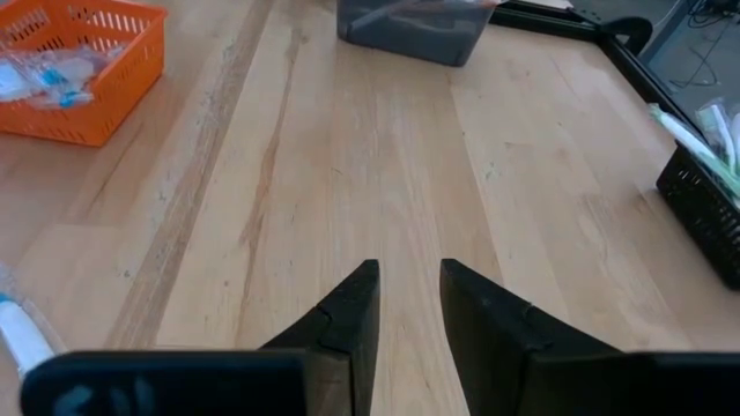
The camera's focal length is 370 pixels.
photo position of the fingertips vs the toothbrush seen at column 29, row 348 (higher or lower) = Higher
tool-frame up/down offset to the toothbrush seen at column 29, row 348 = Down 83mm
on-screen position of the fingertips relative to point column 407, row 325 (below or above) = Above
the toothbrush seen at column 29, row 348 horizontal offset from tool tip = Left 193mm
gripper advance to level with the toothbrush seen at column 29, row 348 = 62mm
